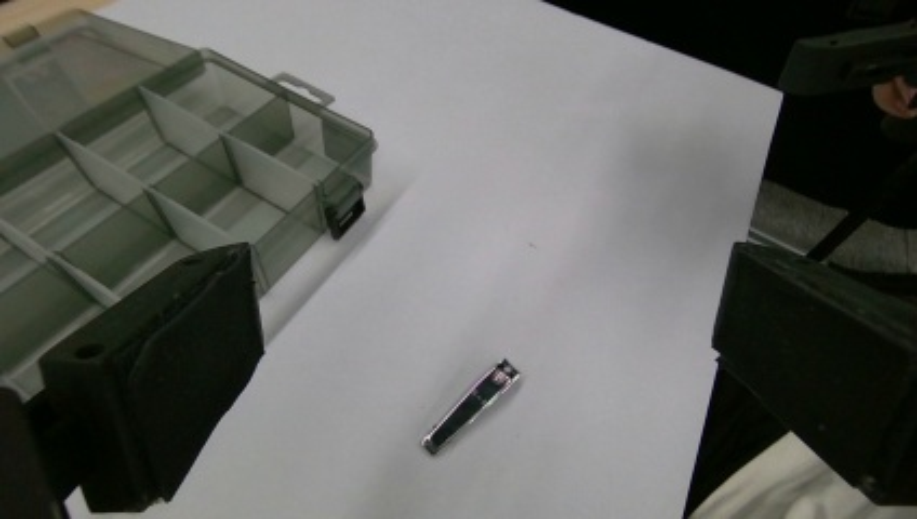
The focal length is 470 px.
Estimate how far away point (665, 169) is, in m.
0.343
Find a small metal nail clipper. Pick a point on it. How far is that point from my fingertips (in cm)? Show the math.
Where the fingertips would meet: at (500, 268), depth ≈ 11.2 cm
Small metal nail clipper: at (472, 409), depth ≈ 21.8 cm
Ahead = object depth − fingertip depth = 21.8 − 11.2 = 10.6 cm
Right of the fingertips ≈ -0.3 cm
Down from the fingertips ≈ 6.8 cm
Total distance = √(ahead² + right² + down²) = √(10.6² + (-0.3)² + 6.8²) = 12.6 cm
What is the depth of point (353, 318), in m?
0.245
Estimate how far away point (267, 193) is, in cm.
27.2
